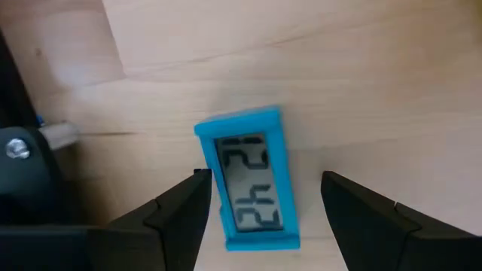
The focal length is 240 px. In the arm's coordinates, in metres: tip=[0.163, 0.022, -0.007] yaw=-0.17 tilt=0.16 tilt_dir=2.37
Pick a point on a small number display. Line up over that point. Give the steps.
Small number display: at (252, 189)
Going straight down, the gripper lands at: (265, 179)
Offset right in the picture ≈ -0.006 m
Offset up in the picture ≈ -0.006 m
Picture right, in the arm's axes = (cos(yaw), sin(yaw)) = (cos(-0.17), sin(-0.17)) = (0.986, -0.169)
Picture up, in the arm's axes = (-sin(yaw), cos(yaw)) = (0.169, 0.986)
Move = offset right * picture right + offset up * picture up = -0.006 * (0.986, -0.169) + (-0.006) * (0.169, 0.986) = (-0.007, -0.005) m
Target = tip + move = (0.163, 0.022) + (-0.007, -0.005) = (0.156, 0.017) m
Distance to move = sqrt((-0.007)^2 + (-0.005)^2) = 0.009 m
Lined up before moving (within 0.02 m)? 0.009 < 0.02, so yes
